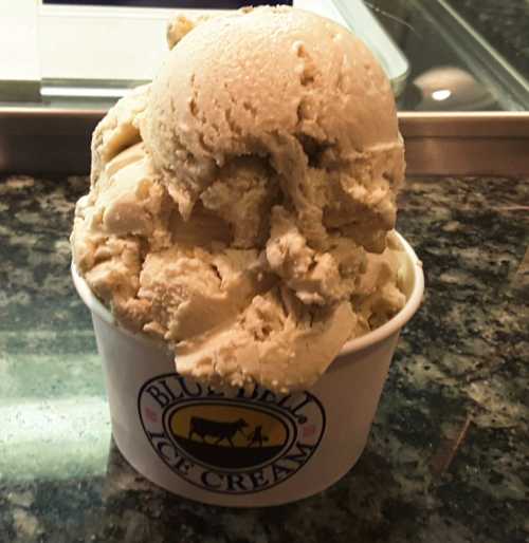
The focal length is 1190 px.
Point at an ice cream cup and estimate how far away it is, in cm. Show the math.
Location: (243, 419)
Opposite edges: (113, 426), (377, 404)
Span in pixels = sqrt((377 - 113)**2 + (426 - 404)**2) = 265 px
Physical span ~ 7.6 cm
Depth = focal length * physical span / span in pixels = 1190 * 7.6 / 265 = 34.1 cm
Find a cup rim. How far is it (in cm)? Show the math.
Location: (347, 345)
Opposite edges: (93, 311), (417, 307)
Span in pixels = sqrt((417 - 93)**2 + (311 - 307)**2) = 324 px
Physical span ~ 9.1 cm
Depth = focal length * physical span / span in pixels = 1190 * 9.1 / 324 = 33.4 cm
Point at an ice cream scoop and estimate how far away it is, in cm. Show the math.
Location: (250, 200)
Opposite edges: (215, 384), (281, 6)
Span in pixels = sqrt((281 - 215)**2 + (384 - 6)**2) = 384 px
Physical span ~ 10.3 cm
Depth = focal length * physical span / span in pixels = 1190 * 10.3 / 384 = 31.9 cm
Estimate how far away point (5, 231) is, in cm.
48.7
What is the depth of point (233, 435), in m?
0.338
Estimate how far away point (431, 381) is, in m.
0.417
